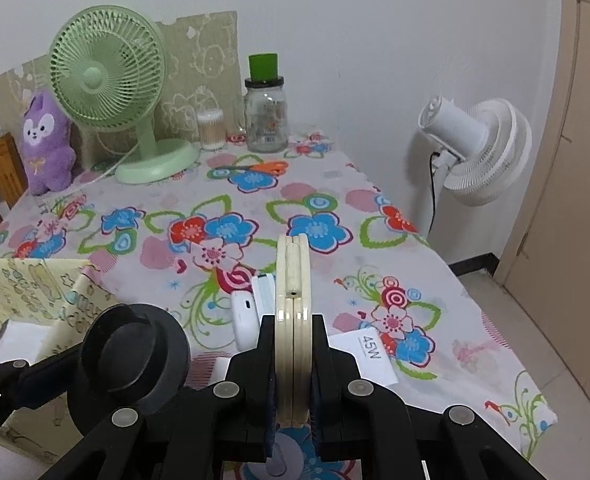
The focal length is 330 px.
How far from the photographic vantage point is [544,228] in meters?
0.97

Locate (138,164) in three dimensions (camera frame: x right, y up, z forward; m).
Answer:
(-0.291, 0.141, 0.545)

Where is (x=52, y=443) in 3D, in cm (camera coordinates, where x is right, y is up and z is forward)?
(-15.4, -12.9, 13.2)

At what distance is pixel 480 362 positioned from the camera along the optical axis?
0.799 ft

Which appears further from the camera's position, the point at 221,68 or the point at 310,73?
the point at 310,73

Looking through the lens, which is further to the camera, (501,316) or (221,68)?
(501,316)

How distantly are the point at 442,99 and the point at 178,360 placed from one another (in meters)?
0.72

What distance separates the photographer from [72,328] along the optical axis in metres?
0.18

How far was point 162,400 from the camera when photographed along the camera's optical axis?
109 millimetres

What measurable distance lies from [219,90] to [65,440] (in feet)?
2.20

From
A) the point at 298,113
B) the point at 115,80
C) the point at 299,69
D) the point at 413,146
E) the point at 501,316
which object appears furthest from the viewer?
the point at 501,316

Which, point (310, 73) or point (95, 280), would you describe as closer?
point (95, 280)

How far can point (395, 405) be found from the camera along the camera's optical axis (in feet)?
0.23

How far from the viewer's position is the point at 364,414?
7.2 centimetres

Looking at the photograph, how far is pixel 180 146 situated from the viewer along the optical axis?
0.60 metres

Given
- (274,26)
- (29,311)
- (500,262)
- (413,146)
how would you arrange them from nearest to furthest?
(29,311)
(274,26)
(413,146)
(500,262)

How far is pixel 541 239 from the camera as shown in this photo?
994mm

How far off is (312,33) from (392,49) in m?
0.20

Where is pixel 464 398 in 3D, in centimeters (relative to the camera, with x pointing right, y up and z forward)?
(13.8, -12.8, 21.5)

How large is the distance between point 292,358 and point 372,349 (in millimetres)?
168

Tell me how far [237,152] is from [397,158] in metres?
0.47

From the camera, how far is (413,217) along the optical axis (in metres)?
1.00

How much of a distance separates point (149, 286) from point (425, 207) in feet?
2.94
